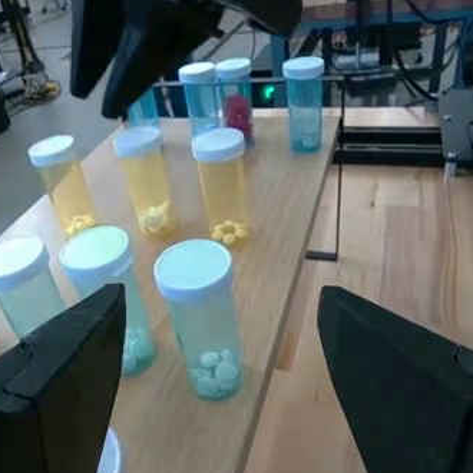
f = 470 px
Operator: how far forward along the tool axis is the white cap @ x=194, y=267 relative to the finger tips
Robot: Approx. 4.3 centimetres
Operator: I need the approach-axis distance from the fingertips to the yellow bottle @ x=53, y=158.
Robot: Approx. 15.8 centimetres
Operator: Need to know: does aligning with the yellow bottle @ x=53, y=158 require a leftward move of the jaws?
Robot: Yes
